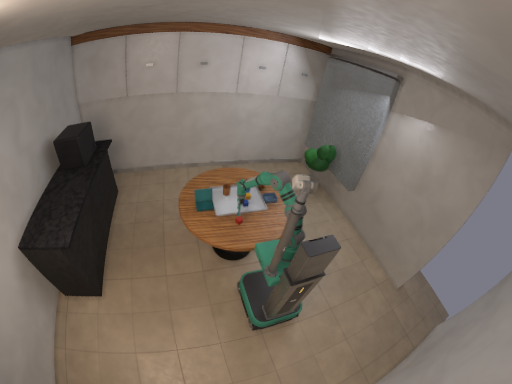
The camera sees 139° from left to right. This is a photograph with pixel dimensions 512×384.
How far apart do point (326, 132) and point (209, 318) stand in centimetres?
307.6

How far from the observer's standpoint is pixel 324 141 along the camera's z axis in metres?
3.303

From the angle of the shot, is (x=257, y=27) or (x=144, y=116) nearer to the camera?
(x=257, y=27)

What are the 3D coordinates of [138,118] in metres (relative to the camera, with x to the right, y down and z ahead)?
(-1.786, -1.117, 2.742)

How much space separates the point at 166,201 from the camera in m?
2.809

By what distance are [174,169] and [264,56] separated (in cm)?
233.9

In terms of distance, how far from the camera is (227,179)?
2223 millimetres

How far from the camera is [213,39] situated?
2.337m

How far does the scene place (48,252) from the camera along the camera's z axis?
40.24 inches

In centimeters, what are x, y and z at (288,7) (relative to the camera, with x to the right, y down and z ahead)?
(18.9, -107.2, 88.9)

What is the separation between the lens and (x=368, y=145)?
2.438m

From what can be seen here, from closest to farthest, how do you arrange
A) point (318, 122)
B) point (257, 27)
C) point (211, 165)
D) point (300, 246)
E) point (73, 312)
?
point (300, 246), point (73, 312), point (257, 27), point (318, 122), point (211, 165)

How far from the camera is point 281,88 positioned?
3.146 m

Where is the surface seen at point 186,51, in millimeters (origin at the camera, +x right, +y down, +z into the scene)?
(-948, -1916, 2335)

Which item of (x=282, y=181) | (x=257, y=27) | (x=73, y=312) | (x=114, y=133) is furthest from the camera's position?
(x=114, y=133)

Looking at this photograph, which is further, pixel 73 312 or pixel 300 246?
pixel 73 312

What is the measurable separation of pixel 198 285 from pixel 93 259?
1.138 meters

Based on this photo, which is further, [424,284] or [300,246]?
[424,284]

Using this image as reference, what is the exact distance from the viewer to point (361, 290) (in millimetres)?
2149

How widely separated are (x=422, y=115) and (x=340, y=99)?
52.46 inches

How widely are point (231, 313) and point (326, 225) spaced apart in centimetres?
183.6

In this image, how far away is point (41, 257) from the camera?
3.346 feet

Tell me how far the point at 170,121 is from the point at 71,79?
1747mm
